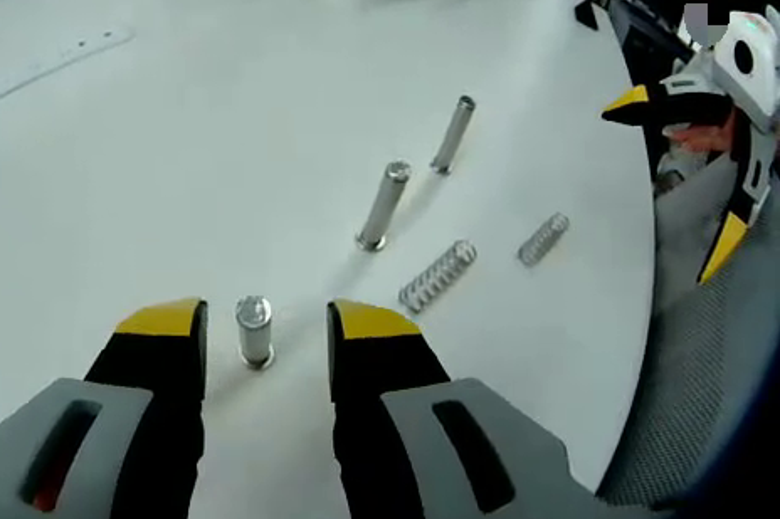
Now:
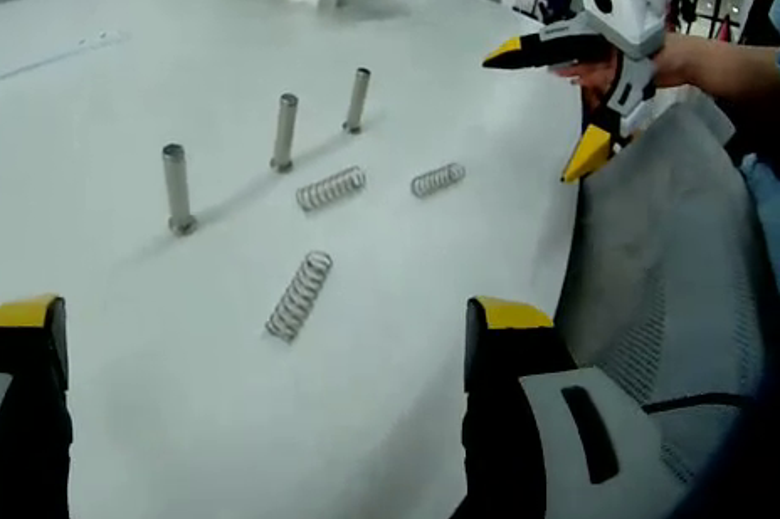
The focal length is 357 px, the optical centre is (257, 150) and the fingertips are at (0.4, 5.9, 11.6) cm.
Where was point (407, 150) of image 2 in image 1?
[507, 200]
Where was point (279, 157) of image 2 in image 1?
[371, 232]
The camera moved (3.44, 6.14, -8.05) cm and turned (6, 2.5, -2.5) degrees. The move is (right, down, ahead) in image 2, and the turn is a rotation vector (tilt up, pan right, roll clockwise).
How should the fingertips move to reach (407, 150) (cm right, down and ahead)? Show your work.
Same point in image 1: (507, 200)
Lens distortion: too large to triangulate
Estimated depth ≈ 29.7 cm
Right of the camera ≈ 13.3 cm
Down from the camera ≈ 0.0 cm
Offset = (right, down, depth) - fingertips = (13.3, 0.0, 29.7) - (0.4, 5.9, 11.6) = (12.9, -5.9, 18.1) cm
Between the fingers? no
